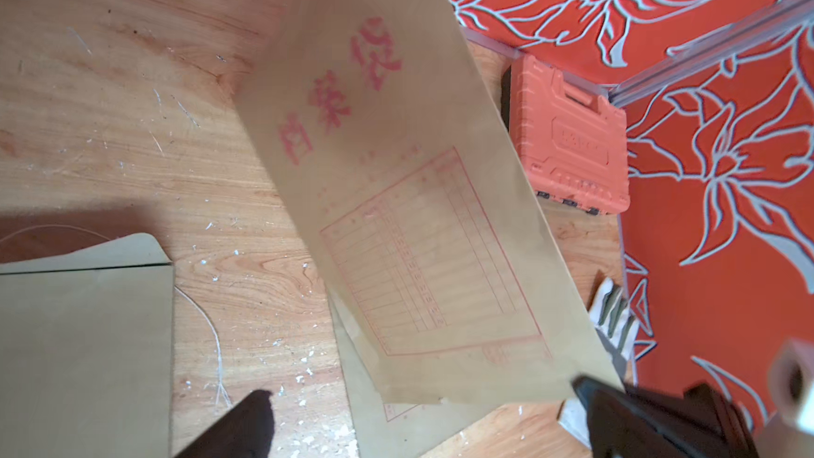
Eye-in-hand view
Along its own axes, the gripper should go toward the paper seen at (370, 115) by 38 mm to the left and 54 mm up.
